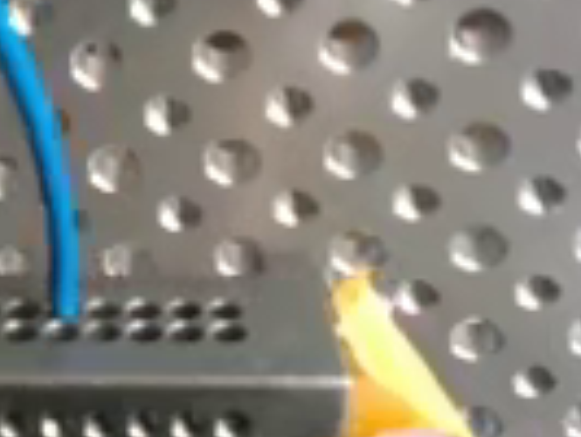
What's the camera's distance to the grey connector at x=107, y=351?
0.11m.
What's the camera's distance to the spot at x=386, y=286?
0.24m.
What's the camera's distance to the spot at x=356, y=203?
0.23m.
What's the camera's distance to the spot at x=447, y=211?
0.23m.
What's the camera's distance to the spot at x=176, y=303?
0.12m.
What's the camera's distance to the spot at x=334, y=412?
0.11m.
